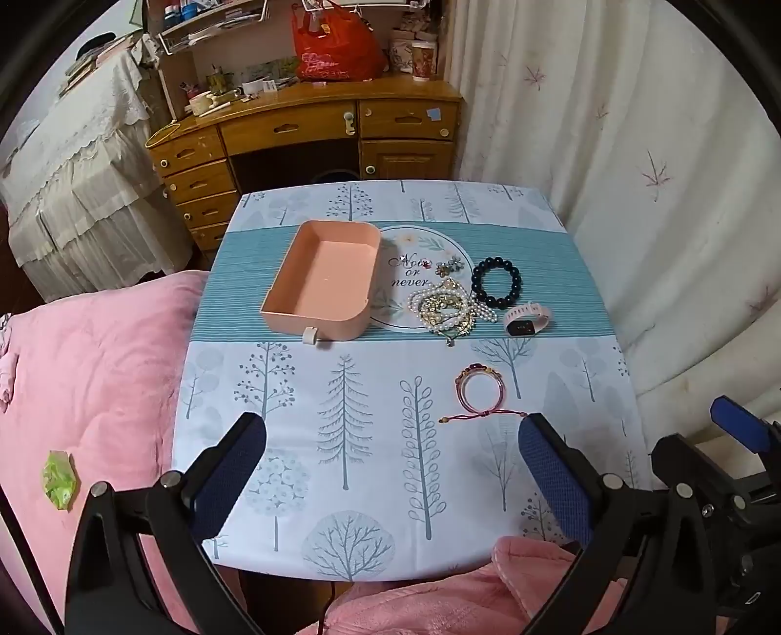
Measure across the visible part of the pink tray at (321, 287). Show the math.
True span ~ 13.4 cm
Edges: (278, 271), (371, 284)
Span in pixels = sqrt((371 - 278)**2 + (284 - 271)**2) = 94 px
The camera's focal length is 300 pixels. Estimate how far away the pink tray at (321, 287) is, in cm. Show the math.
Depth = focal length * true span / span in pixels = 300 * 13.4 / 94 = 42.8 cm
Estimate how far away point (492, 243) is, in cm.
47.7
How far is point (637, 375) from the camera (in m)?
0.343
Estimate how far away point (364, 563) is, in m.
0.253
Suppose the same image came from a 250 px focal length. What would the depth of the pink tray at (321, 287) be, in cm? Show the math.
Depth = focal length * true span / span in pixels = 250 * 13.4 / 94 = 35.6 cm
